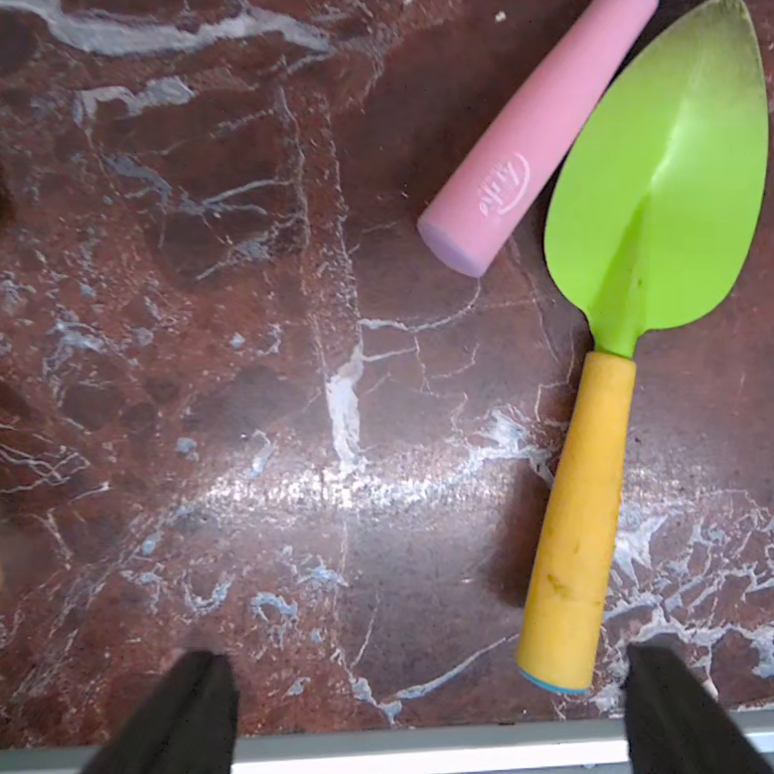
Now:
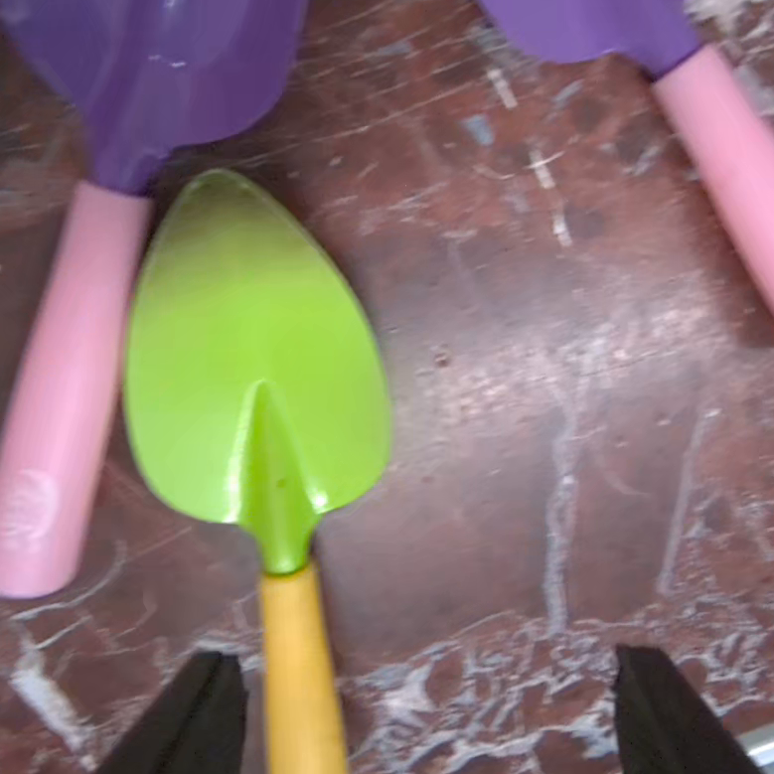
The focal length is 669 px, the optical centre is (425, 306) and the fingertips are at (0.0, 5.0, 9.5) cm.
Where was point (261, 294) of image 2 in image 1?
[699, 114]
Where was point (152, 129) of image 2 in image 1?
out of view
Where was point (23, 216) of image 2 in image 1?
out of view
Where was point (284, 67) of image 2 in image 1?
out of view
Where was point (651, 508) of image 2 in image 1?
out of view
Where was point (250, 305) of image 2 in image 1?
[687, 119]
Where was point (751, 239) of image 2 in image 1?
out of view
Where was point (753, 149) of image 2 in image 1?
out of view
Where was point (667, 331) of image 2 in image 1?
out of view
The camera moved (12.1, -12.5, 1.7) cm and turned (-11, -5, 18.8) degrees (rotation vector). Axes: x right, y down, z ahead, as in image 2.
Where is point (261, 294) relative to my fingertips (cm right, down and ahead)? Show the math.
Match in image 1: (699, 114)
Lens distortion: small
Corrected for the turn = (699, 114) rotated by (11, 5, -18.8) degrees = (688, -146)
Shift in y = -146 - 294 = -440 px
Pixels from centre = -146 - 306 = -452 px
Depth = (focal length * move down - pixels from centre * move ahead) / shift = (669 * (-12.5) - (-452) * 1.7) / (-440) = (-8362.5 - (-768.4)) / (-440) = -7594.1 / (-440) = 17.3 cm
Right of the camera = (x - centre x) * depth / focal length = (261 - 425) * 17.3 / 669 = -4.2 cm
Down from the camera = (y - centre y) * depth / focal length = (294 - 306) * 17.3 / 669 = -0.3 cm
Offset = (right, down, depth) - fingertips = (-4.2, -0.3, 17.3) - (0.0, 5.0, 9.5) = (-4.2, -5.3, 7.8) cm
Between the fingers? no
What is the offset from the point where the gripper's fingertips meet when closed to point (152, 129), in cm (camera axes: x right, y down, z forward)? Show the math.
Match in image 1: out of view, so can't triangulate
Depth by eye ≈ 16.4 cm
Right of the camera ≈ -6.7 cm
Down from the camera ≈ -4.1 cm
Offset = (right, down, depth) - fingertips = (-6.7, -4.1, 16.4) - (0.0, 5.0, 9.5) = (-6.7, -9.1, 6.9) cm
Between the fingers? no
